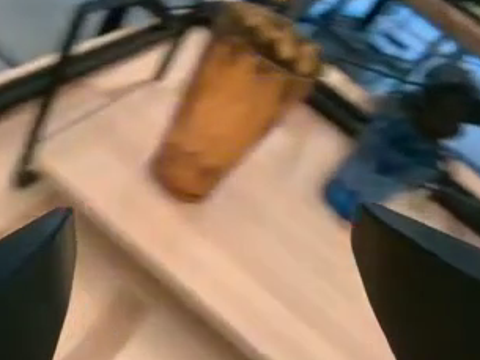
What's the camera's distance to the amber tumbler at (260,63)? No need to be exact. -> 34 cm
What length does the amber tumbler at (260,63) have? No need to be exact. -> 17 cm
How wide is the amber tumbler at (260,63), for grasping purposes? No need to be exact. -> 7 cm
